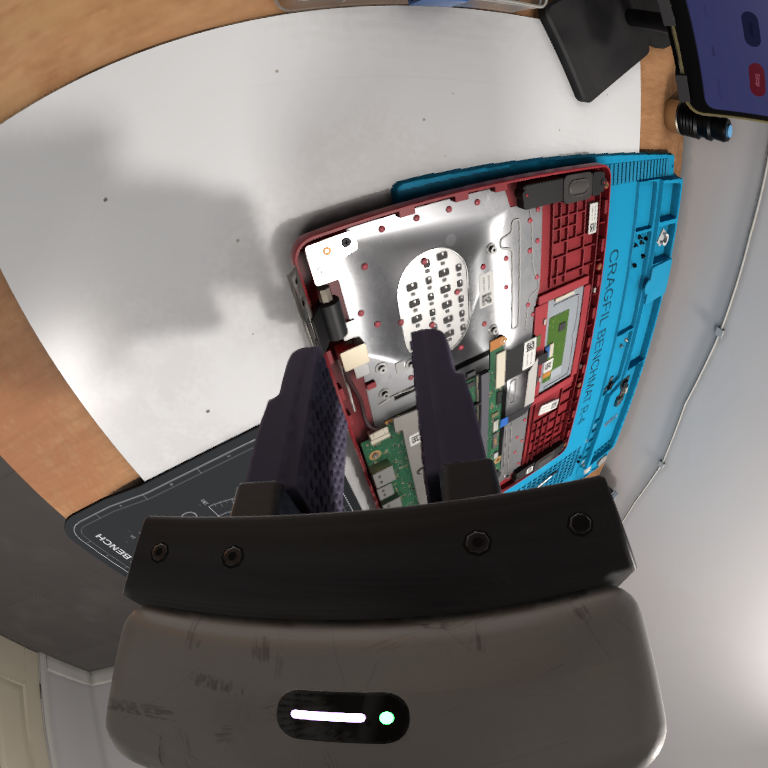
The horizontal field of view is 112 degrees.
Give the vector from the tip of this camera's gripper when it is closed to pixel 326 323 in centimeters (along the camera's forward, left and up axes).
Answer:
(4.0, 2.3, 2.6)

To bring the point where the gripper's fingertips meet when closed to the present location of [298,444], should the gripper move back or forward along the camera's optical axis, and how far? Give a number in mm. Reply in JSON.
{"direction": "back", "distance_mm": 40}

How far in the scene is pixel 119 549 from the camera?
0.210 metres

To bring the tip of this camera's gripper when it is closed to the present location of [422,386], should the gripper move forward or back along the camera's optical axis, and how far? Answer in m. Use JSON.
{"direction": "back", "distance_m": 0.033}

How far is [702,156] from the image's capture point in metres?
0.235

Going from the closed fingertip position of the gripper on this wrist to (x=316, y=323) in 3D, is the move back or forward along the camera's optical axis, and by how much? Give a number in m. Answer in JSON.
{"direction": "forward", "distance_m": 0.031}

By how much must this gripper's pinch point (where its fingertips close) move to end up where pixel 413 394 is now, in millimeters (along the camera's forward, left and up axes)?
(106, -21, -7)

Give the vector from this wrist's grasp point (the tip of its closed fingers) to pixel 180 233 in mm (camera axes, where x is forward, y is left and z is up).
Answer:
(4, 79, 60)

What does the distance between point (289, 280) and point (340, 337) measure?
4.3 cm

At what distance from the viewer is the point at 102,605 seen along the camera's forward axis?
4.157 feet

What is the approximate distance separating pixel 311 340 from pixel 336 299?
0.074ft

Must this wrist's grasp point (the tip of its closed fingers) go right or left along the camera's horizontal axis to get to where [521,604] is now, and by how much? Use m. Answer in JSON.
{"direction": "right", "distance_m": 0.024}

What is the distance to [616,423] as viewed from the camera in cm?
45.8

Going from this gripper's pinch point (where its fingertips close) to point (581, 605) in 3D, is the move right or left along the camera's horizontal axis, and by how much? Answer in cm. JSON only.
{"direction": "right", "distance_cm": 3.2}

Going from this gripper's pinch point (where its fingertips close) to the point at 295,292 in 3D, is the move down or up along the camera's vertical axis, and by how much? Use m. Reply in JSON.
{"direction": "up", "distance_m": 0.035}

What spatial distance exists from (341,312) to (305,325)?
0.075 feet

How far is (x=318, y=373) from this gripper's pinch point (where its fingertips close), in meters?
0.024

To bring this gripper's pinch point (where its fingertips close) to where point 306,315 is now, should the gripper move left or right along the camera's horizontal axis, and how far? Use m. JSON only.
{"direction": "left", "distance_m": 0.028}

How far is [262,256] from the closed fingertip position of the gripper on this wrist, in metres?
0.079

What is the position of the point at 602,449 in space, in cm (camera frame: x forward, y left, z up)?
(48.3, -30.4, -9.1)
